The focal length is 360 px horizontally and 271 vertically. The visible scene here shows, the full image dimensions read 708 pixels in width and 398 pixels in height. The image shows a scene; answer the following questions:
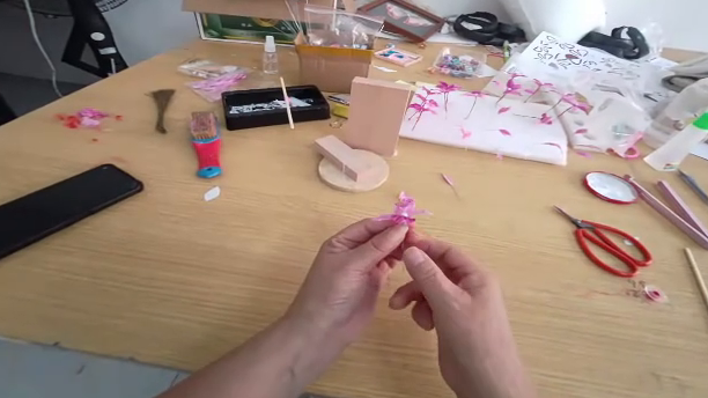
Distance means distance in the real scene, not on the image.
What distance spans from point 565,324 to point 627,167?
0.359 m

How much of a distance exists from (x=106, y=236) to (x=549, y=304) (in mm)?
457

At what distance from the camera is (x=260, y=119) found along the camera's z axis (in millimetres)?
564

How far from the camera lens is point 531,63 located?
30.54 inches

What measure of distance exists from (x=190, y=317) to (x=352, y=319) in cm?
16.2

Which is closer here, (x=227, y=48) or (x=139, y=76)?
(x=139, y=76)

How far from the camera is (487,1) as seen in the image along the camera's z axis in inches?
36.94

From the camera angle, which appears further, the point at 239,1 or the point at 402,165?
the point at 239,1

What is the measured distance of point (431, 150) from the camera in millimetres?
540

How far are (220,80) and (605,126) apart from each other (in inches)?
28.70

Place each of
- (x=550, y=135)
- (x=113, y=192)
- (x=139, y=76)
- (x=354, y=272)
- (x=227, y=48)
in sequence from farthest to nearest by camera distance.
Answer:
(x=227, y=48), (x=139, y=76), (x=550, y=135), (x=113, y=192), (x=354, y=272)

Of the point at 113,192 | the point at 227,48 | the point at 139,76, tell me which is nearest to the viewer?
the point at 113,192

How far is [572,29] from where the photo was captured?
85.5cm

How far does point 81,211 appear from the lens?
1.465 ft

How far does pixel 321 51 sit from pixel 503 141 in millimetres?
367

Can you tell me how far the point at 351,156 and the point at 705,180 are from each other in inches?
22.16

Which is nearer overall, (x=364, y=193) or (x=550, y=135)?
(x=364, y=193)

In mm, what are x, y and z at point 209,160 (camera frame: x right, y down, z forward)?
(-195, -71, 512)

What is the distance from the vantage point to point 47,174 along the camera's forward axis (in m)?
0.481

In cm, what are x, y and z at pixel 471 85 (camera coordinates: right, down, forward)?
(26.2, -32.6, 73.8)

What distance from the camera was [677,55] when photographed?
89.7 centimetres

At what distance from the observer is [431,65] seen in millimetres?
771

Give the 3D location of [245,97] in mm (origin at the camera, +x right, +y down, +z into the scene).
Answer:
(-191, -230, 615)
